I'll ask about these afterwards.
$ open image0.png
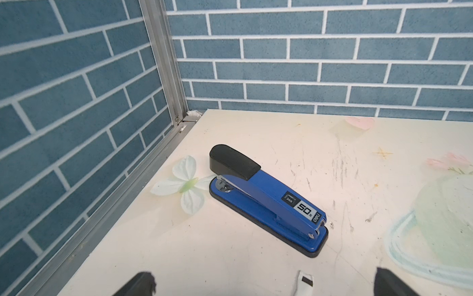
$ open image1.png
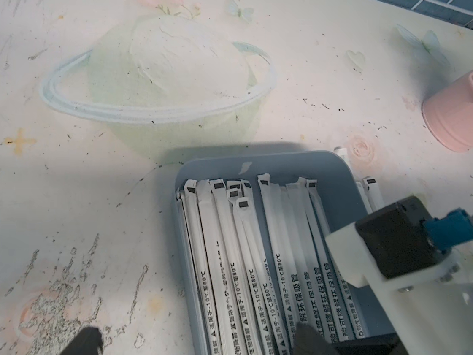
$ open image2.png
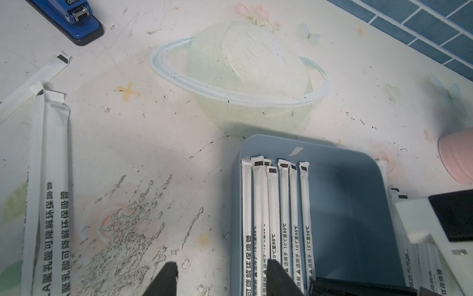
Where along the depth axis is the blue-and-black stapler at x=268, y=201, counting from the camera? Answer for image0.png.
9.1 inches.
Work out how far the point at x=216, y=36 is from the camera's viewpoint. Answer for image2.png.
10.6 inches.
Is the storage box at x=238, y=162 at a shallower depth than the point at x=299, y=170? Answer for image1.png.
Yes.
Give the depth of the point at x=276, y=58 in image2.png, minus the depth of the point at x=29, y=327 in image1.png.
4.6 inches.
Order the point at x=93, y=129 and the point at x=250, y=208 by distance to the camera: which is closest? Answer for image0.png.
The point at x=250, y=208.
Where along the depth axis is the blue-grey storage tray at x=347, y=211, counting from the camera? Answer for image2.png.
9.9 inches.
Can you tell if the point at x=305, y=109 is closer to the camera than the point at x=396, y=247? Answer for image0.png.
No.
